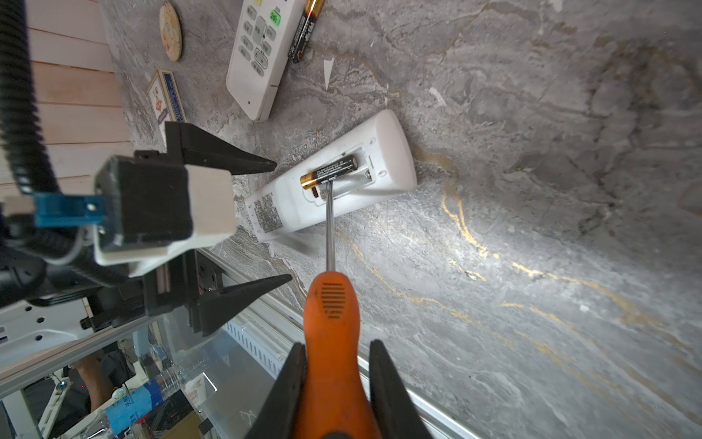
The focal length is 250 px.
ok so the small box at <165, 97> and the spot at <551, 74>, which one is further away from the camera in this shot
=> The small box at <165, 97>.
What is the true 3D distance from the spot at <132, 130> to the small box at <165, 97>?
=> About 25.6 cm.
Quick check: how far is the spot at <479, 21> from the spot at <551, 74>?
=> About 4.2 cm.
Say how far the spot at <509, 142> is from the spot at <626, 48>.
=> About 4.6 cm.
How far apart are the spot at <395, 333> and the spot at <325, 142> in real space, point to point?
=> About 15.5 cm.
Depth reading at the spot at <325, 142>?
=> About 19.7 cm.
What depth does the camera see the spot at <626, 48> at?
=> About 9.5 cm.
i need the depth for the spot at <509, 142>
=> About 12.4 cm.
